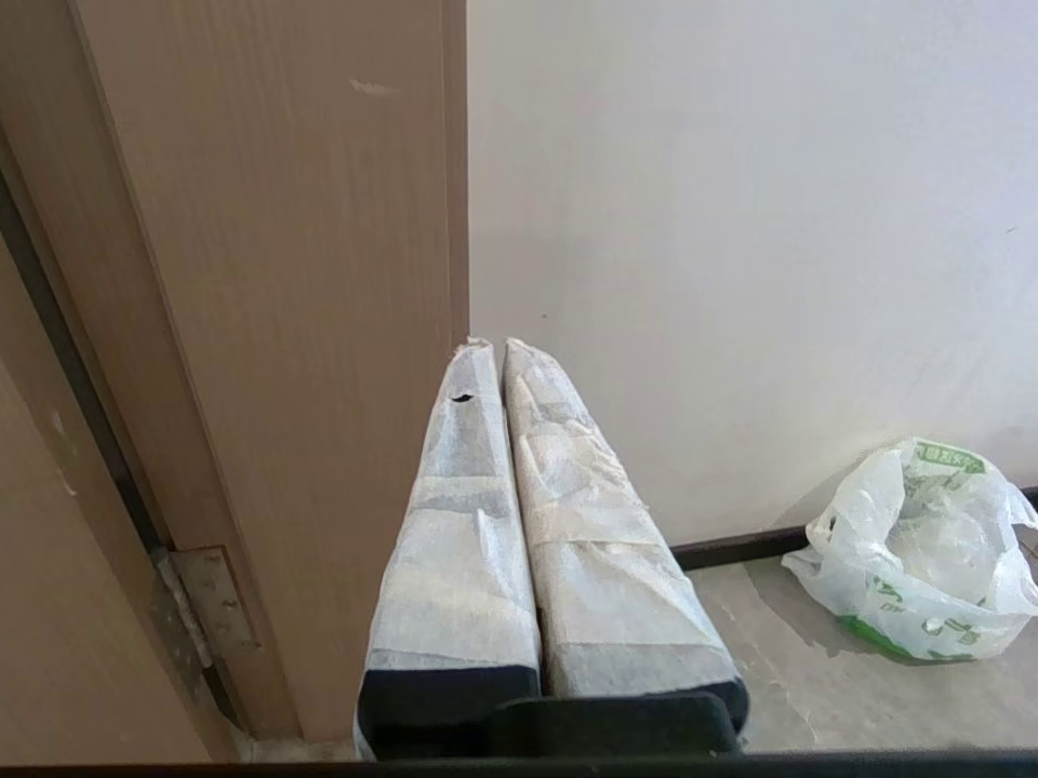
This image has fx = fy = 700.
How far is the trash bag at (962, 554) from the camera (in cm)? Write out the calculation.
Real size ≈ 24.1 cm
Endpoints: (887, 649), (1016, 488)
Apparent size = sqrt((1016 - 887)^2 + (649 - 488)^2) = 206 px
Depth = focal length * real size / apparent size = 700 * 24.1 / 206 = 81.9 cm
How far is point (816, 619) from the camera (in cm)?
91.2
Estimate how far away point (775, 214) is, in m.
0.66
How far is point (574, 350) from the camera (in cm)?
71.9
